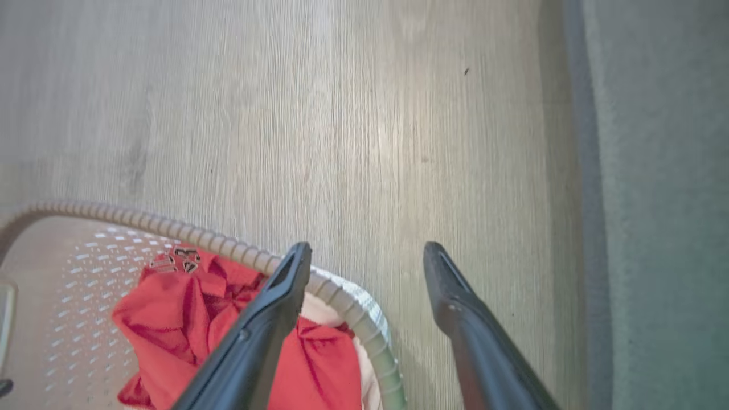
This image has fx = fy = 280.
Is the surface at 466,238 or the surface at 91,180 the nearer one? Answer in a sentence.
In the comparison between the surface at 466,238 and the surface at 91,180, the closer to the camera is the surface at 466,238.
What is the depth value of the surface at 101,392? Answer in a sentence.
The z-distance from the camera to the surface at 101,392 is 25.4 cm.
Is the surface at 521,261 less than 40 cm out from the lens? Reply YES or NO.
YES.
